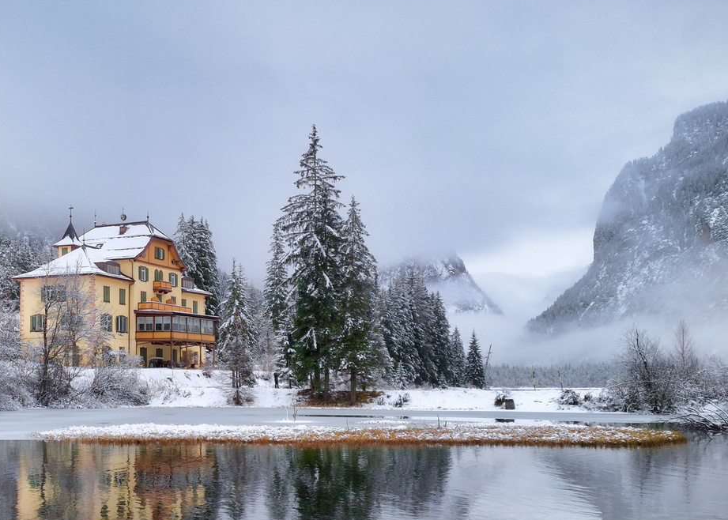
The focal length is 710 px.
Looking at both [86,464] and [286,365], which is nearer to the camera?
[86,464]

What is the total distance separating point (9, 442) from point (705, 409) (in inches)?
1114

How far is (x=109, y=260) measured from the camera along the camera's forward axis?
65.4 metres

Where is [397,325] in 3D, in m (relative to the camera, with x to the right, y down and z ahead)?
(3.16, 6.46, 69.42)

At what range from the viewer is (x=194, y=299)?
7562 centimetres

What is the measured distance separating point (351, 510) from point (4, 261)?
64.5 metres

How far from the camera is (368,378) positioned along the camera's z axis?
159 feet

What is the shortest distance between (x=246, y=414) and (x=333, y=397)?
1179 centimetres

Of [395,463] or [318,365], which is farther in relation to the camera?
[318,365]

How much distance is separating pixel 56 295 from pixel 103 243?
27.4 meters

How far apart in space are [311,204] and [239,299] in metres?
12.2

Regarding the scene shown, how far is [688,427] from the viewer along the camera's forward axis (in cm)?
3500

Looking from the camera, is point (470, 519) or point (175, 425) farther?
point (175, 425)

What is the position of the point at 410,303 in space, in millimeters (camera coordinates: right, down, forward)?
(4649, 4598, 74065)

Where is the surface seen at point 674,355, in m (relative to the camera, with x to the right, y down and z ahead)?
(20.33, 6.38, 48.84)

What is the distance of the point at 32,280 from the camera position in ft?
196

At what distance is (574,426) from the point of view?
3109 centimetres

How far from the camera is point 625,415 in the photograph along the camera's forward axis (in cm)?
4243

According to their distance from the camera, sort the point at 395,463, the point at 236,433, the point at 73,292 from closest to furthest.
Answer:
1. the point at 395,463
2. the point at 236,433
3. the point at 73,292

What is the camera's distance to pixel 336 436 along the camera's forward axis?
79.6 ft

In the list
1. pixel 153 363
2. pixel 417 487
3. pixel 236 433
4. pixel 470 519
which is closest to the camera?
pixel 470 519

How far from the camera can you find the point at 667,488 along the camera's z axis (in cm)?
1510

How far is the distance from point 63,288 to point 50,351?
4.23m
